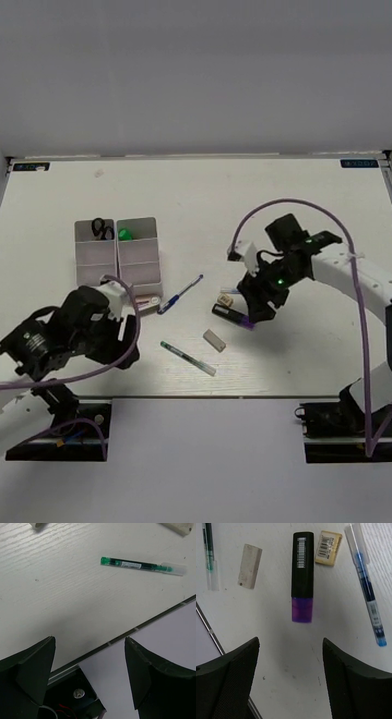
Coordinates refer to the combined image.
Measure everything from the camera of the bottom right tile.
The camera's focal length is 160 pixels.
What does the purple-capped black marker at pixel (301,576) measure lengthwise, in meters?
That's around 0.103 meters.
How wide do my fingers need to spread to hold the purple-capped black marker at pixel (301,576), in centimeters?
2.6 centimeters, roughly.
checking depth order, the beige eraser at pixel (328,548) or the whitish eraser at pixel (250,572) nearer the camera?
The beige eraser, I think.
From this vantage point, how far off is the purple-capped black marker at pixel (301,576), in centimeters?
It's roughly 18.7 centimeters from the lens.
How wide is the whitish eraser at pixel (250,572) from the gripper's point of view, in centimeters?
Roughly 2.3 centimeters.
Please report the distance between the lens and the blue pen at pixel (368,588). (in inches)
6.9 inches.
